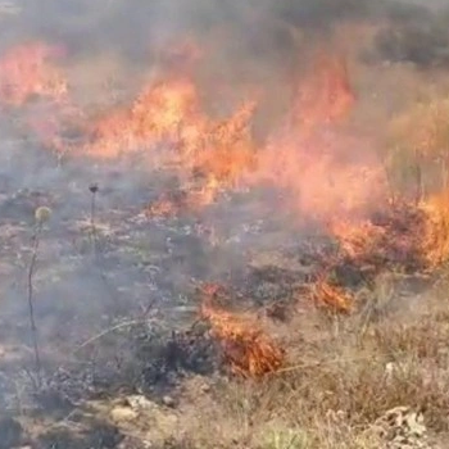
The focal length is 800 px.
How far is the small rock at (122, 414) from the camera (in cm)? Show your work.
Opposite edges: (109, 415), (138, 411)
Physical size ≈ 18.8 cm
Size in the image = sqrt((138 - 109)^2 + (415 - 411)^2) = 29 px
Depth = focal length * physical size / size in the image = 800 * 18.8 / 29 = 518.6 cm
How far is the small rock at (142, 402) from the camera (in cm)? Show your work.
Opposite edges: (127, 402), (154, 402)
Physical size ≈ 17.9 cm
Size in the image = 154 - 127 = 27 px
Depth = focal length * physical size / size in the image = 800 * 17.9 / 27 = 530.4 cm
